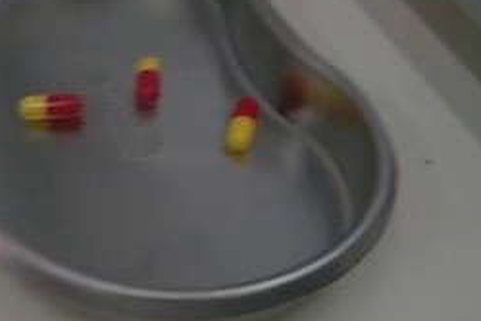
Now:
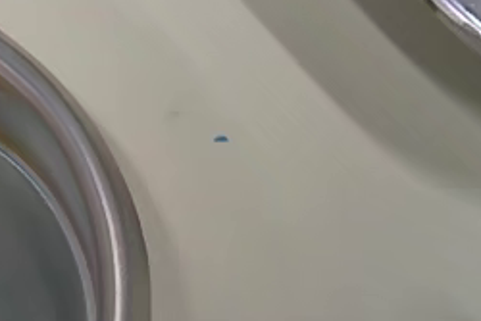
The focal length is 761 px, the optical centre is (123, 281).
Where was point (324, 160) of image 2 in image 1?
out of view
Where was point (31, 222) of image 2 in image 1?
[318, 173]
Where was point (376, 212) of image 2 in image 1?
out of view
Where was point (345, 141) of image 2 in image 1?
out of view
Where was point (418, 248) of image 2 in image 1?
out of view
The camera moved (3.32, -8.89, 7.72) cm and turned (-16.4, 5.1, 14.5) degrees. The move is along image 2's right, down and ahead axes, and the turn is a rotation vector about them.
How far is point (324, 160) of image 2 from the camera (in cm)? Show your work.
Same point in image 1: out of view, so can't triangulate
Depth ~ 12.1 cm
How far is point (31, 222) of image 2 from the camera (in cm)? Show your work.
Same point in image 1: (318, 173)
Lens distortion: small
With the camera's turn undone = (318, 173) rotated by (16.4, -5.1, -14.5) degrees = (198, -101)
Disparity in y = -101 - 222 = -323 px
Pixels from centre = -101 - 281 = -382 px
Depth = (focal length * move down - pixels from centre * move ahead) / disparity = (761 * (-8.89) - (-382) * 7.72) / (-323) = (-6765.29 - (-2949.04)) / (-323) = -3816.25 / (-323) = 11.8 cm
